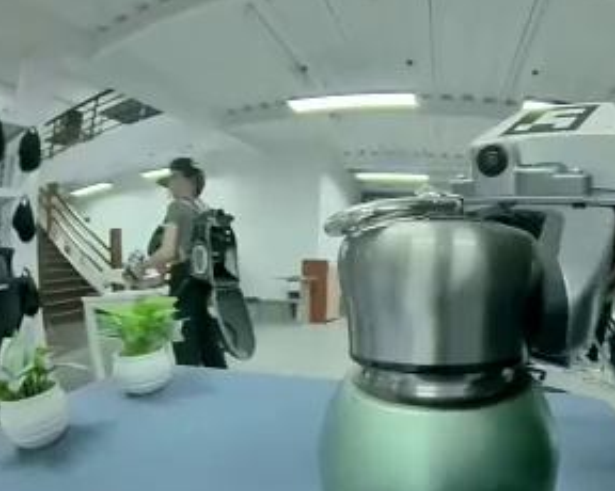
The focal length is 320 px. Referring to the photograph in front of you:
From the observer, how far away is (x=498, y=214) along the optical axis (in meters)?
0.16

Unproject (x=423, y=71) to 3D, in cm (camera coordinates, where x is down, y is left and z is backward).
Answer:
(-179.6, -100.5, -313.8)

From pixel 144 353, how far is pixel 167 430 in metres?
0.11

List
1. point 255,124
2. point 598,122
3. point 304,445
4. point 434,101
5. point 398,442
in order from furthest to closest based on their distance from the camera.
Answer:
point 255,124 > point 434,101 > point 304,445 > point 598,122 > point 398,442

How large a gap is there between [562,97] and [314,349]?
151.66 inches

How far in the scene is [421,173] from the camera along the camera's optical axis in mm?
5275

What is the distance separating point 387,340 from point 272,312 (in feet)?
17.69

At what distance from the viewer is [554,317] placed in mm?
73

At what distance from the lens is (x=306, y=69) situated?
3472mm

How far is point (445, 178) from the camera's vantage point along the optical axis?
5107 mm

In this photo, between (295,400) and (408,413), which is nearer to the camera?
(408,413)

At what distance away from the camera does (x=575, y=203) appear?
0.426ft

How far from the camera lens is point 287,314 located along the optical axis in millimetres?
5295

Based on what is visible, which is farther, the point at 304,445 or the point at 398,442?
the point at 304,445

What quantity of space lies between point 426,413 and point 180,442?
24.0cm

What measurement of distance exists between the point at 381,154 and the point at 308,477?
5647 mm

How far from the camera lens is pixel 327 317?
5304 mm

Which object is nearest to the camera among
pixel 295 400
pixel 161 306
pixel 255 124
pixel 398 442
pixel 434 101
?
pixel 398 442

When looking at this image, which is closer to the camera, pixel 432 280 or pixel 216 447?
pixel 432 280

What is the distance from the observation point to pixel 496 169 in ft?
0.52

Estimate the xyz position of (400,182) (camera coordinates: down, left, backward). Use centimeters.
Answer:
(-110.4, -148.4, -549.0)

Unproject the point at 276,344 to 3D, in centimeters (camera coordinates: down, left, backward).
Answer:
(112.9, 40.0, -381.8)

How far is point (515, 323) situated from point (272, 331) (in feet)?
15.17
